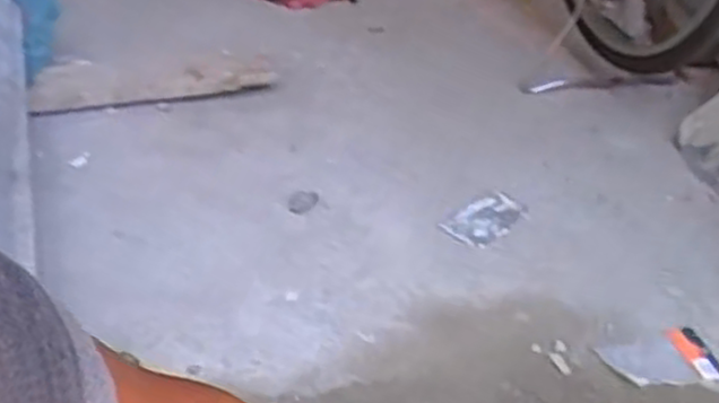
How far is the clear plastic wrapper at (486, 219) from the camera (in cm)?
108.8
